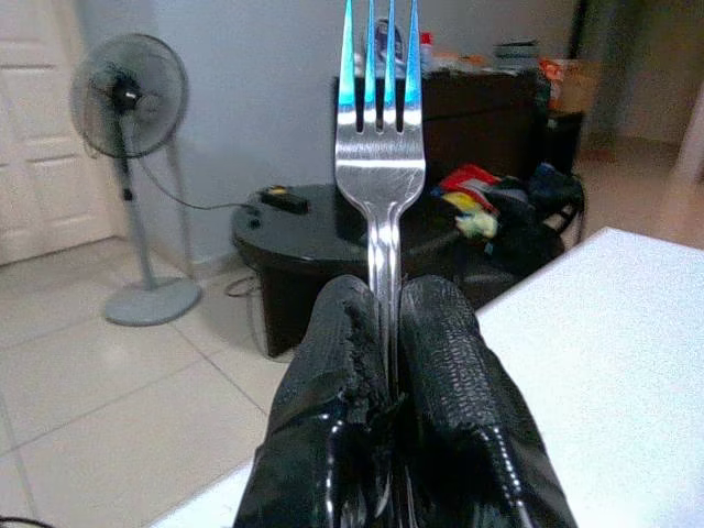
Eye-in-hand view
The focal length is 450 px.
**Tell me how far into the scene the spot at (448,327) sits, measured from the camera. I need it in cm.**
Relative to the camera, the spot at (448,327) sits at a depth of 7.2 centimetres.

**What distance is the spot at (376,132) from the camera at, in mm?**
The spot at (376,132) has a depth from the camera of 122 millimetres.

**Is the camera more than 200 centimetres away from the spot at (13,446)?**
no

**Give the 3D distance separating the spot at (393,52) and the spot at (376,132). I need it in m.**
The actual distance between the spot at (393,52) and the spot at (376,132) is close to 0.027 metres.

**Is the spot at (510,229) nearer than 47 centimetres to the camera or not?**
no

